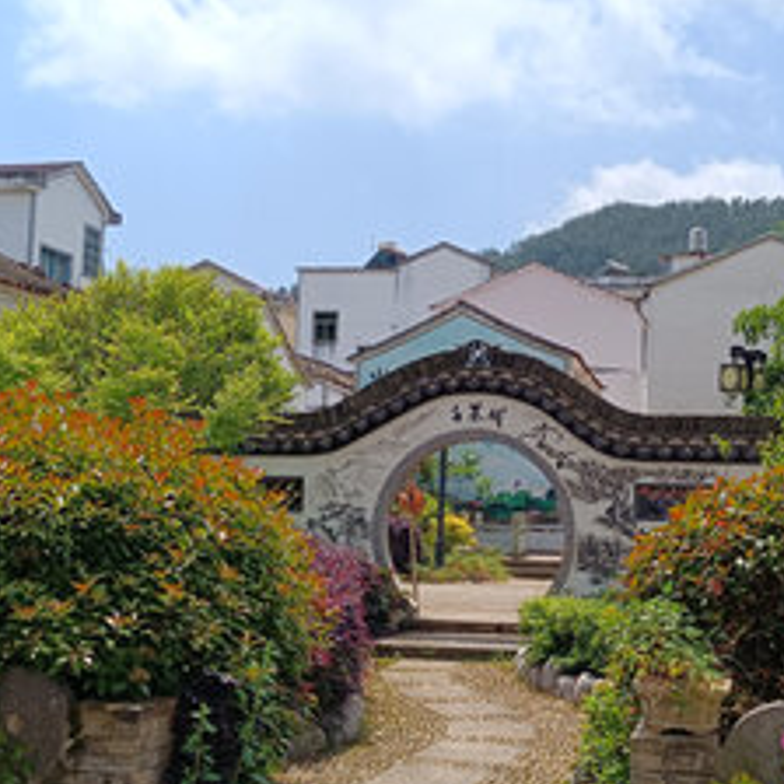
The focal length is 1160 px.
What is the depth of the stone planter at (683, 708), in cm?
456.6
